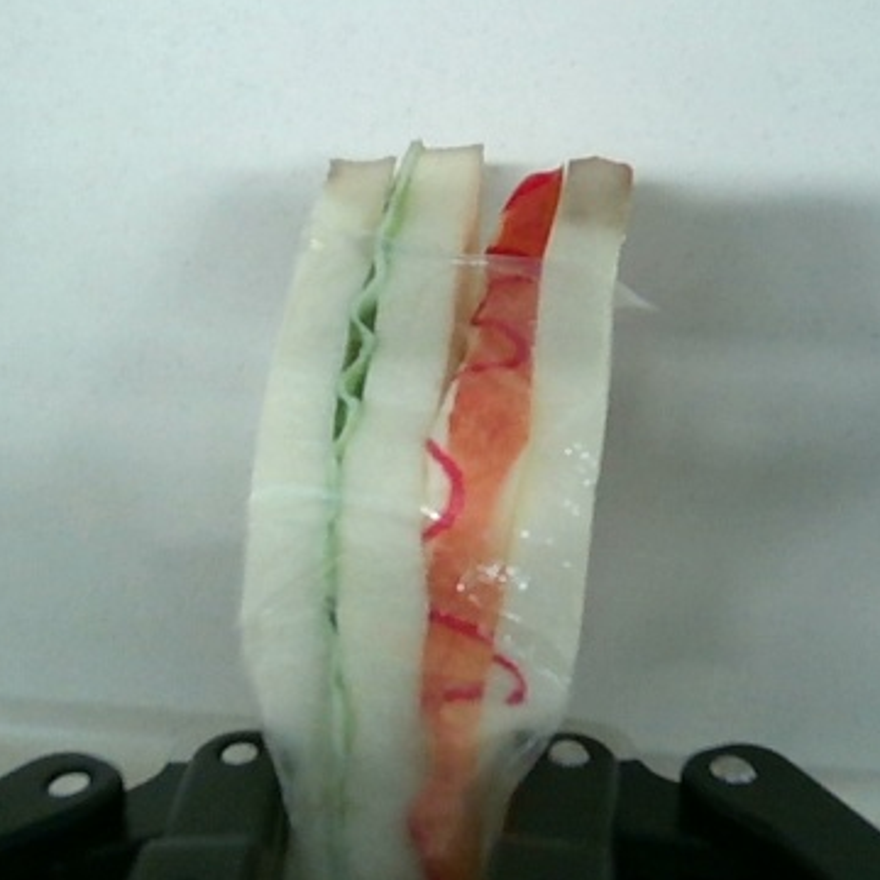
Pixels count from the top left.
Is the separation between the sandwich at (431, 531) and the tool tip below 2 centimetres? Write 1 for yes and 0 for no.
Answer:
0
